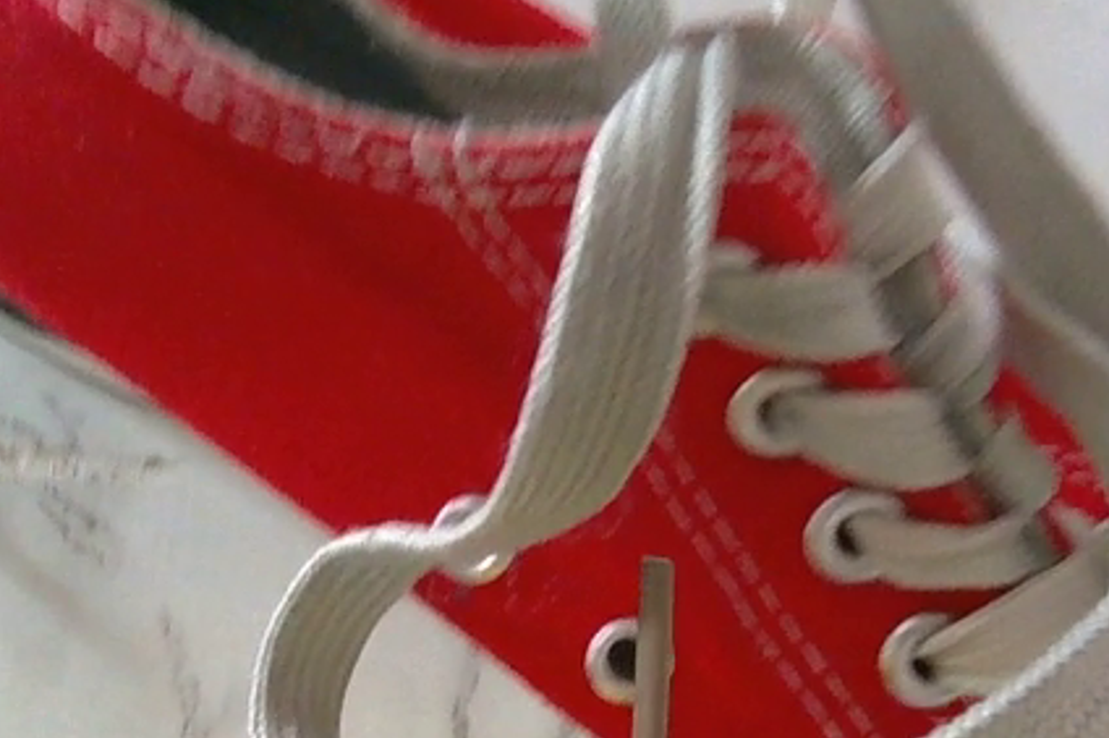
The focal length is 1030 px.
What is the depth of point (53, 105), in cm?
8.5
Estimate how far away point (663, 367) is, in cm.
6.9
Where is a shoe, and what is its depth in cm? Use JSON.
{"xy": [213, 121], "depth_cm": 8.2}
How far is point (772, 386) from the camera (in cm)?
8.8
